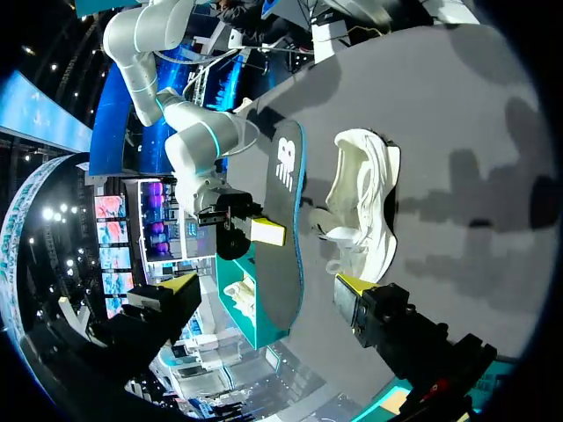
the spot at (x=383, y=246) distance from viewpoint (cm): 26.9
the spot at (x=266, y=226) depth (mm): 208
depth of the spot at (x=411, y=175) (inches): 10.1
